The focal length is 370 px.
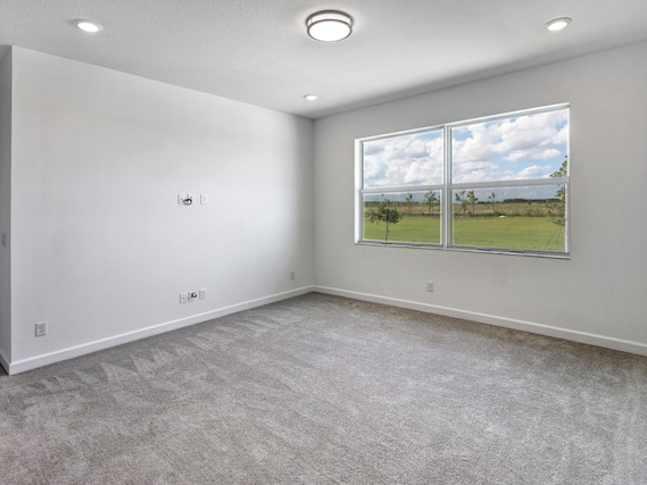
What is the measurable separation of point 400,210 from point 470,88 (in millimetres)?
1662

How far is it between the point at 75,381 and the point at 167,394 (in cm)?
83

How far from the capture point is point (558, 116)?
356 centimetres

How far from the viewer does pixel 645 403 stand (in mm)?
2298

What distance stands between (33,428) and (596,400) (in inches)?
137

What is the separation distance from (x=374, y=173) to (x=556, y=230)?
2387 millimetres

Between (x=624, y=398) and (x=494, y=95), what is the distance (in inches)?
117

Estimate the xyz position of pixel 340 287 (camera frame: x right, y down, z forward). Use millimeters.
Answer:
(255, 669, 5447)

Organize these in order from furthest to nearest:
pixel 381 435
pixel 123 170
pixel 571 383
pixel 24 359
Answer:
pixel 123 170, pixel 24 359, pixel 571 383, pixel 381 435

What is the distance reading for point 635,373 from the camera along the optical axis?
2.73 m

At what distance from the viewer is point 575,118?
334 centimetres

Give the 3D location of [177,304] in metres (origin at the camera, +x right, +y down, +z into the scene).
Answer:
(-1.58, 0.68, 4.12)

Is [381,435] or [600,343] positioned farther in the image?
[600,343]

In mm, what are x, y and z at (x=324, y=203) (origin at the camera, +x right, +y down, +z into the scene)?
(22, -579, 5562)

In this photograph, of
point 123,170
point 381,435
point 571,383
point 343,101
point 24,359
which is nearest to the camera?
point 381,435

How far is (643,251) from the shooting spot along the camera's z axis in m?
3.03

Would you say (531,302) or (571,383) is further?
(531,302)

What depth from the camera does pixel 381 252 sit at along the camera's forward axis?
4954mm

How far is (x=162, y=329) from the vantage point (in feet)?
13.0

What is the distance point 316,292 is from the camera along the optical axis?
5680mm

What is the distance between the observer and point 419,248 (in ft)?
15.0

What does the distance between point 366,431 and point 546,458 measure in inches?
36.3
